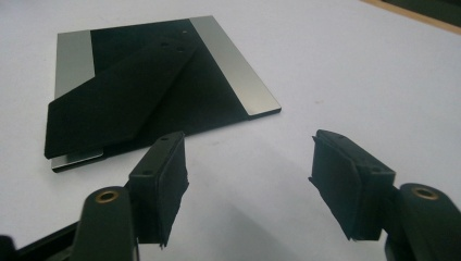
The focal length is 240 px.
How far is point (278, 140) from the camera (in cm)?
17.1
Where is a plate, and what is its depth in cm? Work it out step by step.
Pixel: (158, 88)
Opposite edges: (44, 146), (184, 66)
Apparent span = sqrt((184 - 44)^2 + (146 - 66)^2) = 161 px
Actual span ≈ 11.7 cm
Depth = focal length * actual span / apparent span = 240 * 11.7 / 161 = 17.4 cm
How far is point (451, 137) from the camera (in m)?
0.188
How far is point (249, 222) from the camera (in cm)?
13.2
